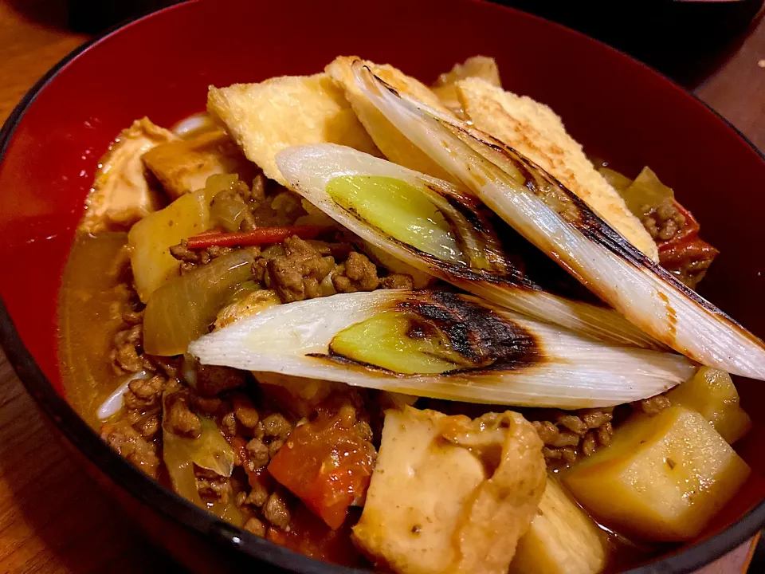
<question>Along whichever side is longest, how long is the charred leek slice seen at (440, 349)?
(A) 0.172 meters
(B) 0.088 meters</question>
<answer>(B)</answer>
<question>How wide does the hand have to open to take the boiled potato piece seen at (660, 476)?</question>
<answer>0.023 meters</answer>
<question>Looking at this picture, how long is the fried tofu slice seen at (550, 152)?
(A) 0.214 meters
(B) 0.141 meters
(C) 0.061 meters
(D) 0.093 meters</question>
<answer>(C)</answer>
